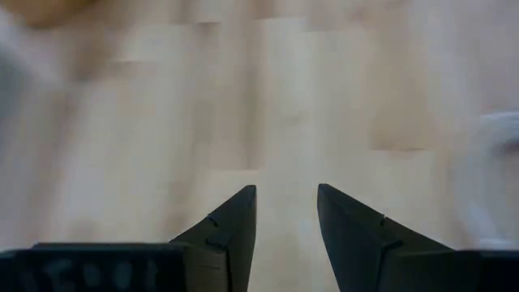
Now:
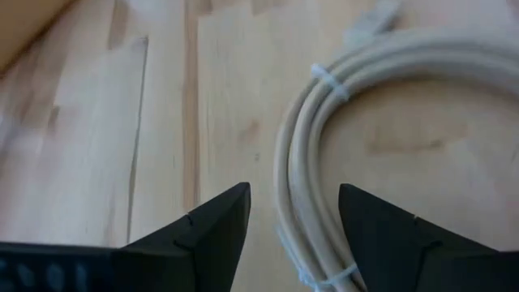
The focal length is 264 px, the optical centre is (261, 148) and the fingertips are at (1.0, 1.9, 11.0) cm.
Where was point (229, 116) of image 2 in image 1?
[281, 104]
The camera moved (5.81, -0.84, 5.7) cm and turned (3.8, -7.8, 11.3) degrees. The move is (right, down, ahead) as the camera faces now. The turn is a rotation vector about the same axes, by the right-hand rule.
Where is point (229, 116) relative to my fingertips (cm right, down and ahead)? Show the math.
Match in image 1: (281, 104)
Lens distortion: small
With the camera's turn undone = (281, 104) rotated by (-3.8, 7.8, -11.3) degrees = (310, 114)
Disparity in x = 310 − 229 = 81 px
Pixels from centre = 310 − 261 = 49 px
Depth = (focal length × move right − pixels from centre × move ahead) / disparity = (264 × 5.81 − 49 × 5.7) / 81 = (1533.84 − 279.3) / 81 = 1254.54 / 81 = 15.5 cm
Right of the camera = (x − centre x) × depth / focal length = (229 − 261) × 15.5 / 264 = -1.9 cm
Down from the camera = (y − centre y) × depth / focal length = (116 − 148) × 15.5 / 264 = -1.9 cm
From the fingertips = (right, down, depth) − fingertips = (-1.9, -1.9, 15.5) − (1.0, 1.9, 11.0) = (-2.9, -3.8, 4.5) cm
Between the fingers? no
